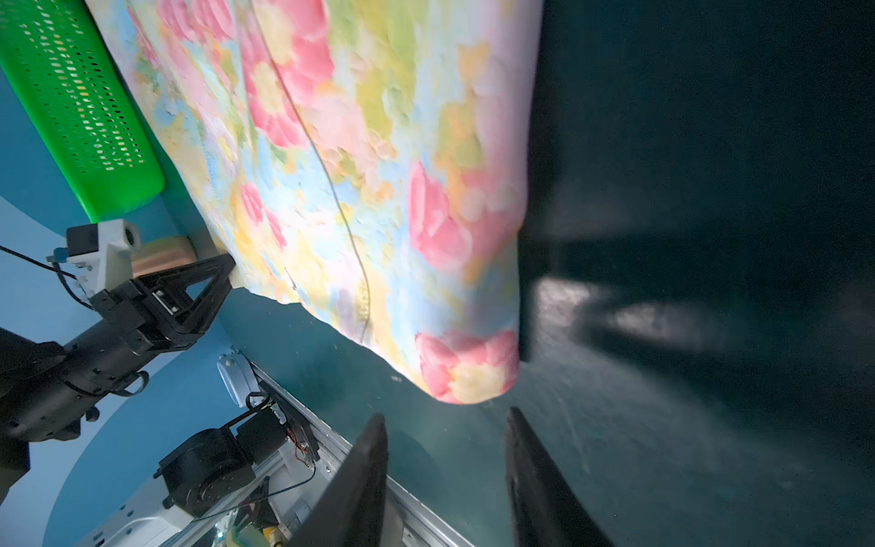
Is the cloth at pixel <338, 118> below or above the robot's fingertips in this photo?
Above.
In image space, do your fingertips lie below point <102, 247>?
Yes.
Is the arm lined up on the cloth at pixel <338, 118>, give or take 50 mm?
No
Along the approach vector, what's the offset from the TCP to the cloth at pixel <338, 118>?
Approx. 6.3 cm.
